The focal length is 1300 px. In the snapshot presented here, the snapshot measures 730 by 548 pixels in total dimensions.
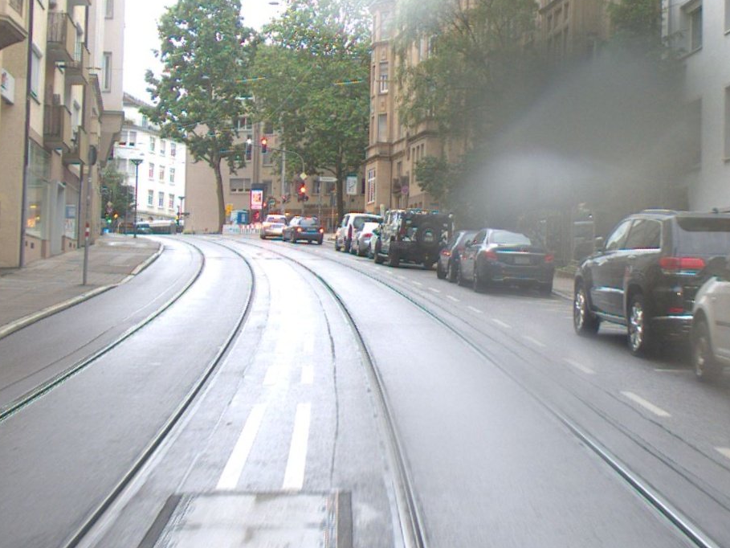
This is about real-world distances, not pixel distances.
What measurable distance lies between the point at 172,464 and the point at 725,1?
2856 centimetres

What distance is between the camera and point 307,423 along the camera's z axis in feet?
34.9

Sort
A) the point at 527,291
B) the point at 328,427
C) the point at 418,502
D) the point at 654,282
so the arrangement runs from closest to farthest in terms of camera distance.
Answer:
the point at 418,502 < the point at 328,427 < the point at 654,282 < the point at 527,291

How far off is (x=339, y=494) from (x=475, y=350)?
848cm

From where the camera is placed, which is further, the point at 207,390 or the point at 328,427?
the point at 207,390

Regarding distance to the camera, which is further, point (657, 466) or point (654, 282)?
point (654, 282)

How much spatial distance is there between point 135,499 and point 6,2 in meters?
22.0

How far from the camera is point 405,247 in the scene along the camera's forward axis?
1706 inches

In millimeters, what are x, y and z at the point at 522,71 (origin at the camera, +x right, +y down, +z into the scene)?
(6603, -8081, 53816)

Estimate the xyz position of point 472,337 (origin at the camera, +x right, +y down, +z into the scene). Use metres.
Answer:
(1.47, 0.83, 17.71)

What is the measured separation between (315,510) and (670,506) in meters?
2.03

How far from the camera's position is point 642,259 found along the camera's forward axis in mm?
16125

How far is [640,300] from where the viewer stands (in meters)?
15.9

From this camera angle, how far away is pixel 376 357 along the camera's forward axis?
15.4 metres

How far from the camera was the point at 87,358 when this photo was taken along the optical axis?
1579 cm

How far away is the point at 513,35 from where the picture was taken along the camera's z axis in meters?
53.0

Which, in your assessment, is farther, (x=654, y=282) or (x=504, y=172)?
(x=504, y=172)

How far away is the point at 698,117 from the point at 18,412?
2912 cm

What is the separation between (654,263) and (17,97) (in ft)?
77.1

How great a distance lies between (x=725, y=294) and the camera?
42.4ft

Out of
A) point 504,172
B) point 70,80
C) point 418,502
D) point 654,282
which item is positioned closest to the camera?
point 418,502

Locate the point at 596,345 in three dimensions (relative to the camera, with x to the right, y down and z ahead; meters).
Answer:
(3.09, 0.92, 17.20)

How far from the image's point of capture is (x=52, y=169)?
40.4 m
